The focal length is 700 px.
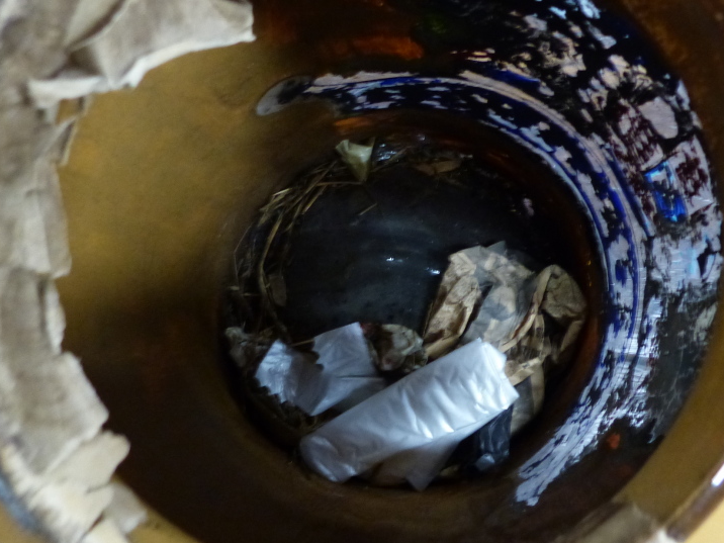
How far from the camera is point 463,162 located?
63cm

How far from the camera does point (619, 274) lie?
19.5 inches

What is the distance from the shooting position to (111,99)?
1.23 ft

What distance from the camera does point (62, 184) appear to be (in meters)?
0.37

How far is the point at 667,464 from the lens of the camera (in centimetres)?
28

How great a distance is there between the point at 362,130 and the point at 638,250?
0.85 feet

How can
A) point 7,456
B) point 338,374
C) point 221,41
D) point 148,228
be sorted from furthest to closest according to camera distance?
point 338,374, point 148,228, point 221,41, point 7,456

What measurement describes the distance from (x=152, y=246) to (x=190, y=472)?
151 millimetres

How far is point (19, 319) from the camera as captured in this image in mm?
284

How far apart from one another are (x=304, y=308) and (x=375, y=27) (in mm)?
266

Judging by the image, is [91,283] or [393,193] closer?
[91,283]

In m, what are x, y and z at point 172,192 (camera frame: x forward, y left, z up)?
(0.47, 0.13, 0.05)

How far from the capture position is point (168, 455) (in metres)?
0.41

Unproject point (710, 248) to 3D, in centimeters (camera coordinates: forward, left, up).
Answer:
(35, -18, 1)

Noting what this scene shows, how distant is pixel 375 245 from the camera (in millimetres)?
638

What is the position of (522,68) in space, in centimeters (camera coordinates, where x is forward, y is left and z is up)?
(47, -11, 14)

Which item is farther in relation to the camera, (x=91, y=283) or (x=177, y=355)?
(x=177, y=355)

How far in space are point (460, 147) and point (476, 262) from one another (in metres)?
0.10

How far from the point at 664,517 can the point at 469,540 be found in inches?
6.5

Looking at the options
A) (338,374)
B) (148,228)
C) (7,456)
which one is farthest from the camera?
(338,374)

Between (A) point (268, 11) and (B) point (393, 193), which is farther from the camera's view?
(B) point (393, 193)

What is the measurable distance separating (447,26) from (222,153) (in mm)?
178

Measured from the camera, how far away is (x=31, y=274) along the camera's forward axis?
29 cm
